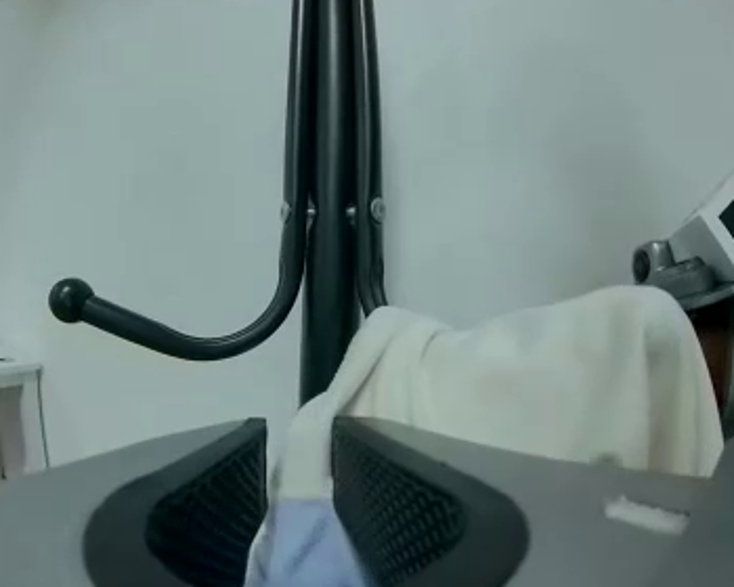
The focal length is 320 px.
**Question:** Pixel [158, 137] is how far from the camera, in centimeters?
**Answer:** approximately 63.7 centimeters

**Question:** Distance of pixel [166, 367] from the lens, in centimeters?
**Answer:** approximately 62.8 centimeters

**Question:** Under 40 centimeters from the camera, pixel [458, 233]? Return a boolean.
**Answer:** false

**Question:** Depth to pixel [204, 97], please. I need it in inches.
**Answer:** approximately 24.3 inches

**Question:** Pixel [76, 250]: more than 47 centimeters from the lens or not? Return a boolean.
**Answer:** true

